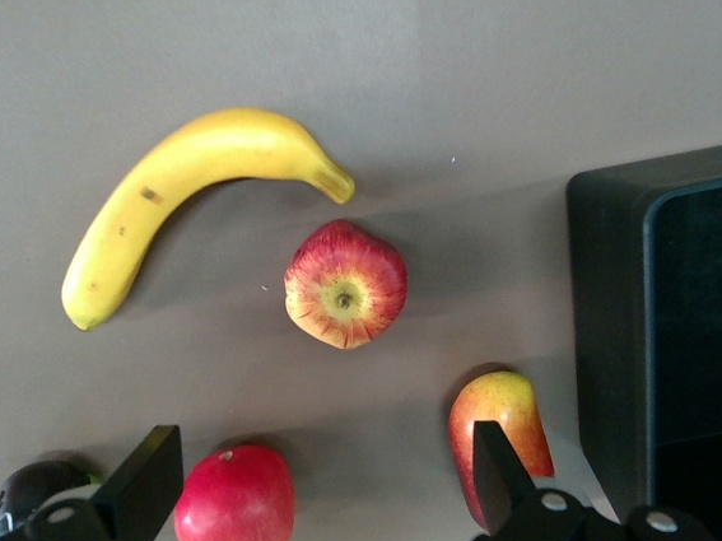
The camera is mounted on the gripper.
- Estimate how far the banana at (237,143) sits to the left or right of the gripper tips.
(A) right by 55 millimeters (B) left by 55 millimeters
- B
- Estimate how far the small red apple at (498,395) sits to the left or right of the gripper tips.
(A) right by 97 millimeters (B) left by 97 millimeters
- A
- Need the vertical delta between the gripper's pointing axis and the banana at (237,143) in end-effector coordinates.
(A) up by 108 millimeters (B) down by 108 millimeters
- A
- Robot self-check: advance 190 millimeters in gripper direction; still short of the small red apple at (498,395)?
(A) No (B) Yes
- A
- The banana at (237,143) — how far ahead of the fingertips along the approach axis?
(A) 60 millimeters (B) 105 millimeters
- B
